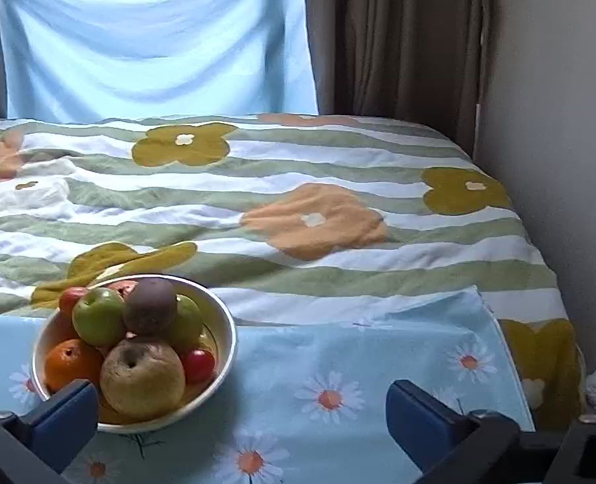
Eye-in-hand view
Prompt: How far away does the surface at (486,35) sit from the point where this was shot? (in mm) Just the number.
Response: 1326

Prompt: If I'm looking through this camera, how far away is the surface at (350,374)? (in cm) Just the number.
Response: 46.1

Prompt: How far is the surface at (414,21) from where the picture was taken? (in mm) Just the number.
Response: 1393

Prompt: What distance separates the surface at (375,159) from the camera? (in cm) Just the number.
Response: 124.0

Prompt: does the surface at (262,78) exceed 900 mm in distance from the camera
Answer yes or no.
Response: yes

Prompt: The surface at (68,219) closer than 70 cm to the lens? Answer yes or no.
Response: no

